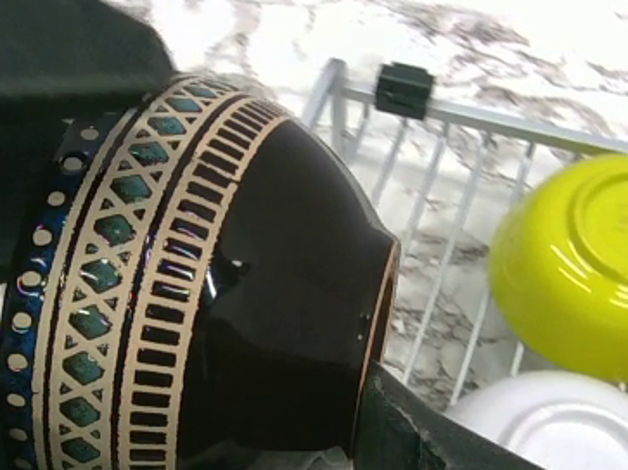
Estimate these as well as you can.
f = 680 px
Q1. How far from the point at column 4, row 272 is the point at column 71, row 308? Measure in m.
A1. roughly 0.026 m

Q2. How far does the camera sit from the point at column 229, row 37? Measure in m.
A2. roughly 0.526 m

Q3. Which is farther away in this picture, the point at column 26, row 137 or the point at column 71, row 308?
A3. the point at column 26, row 137

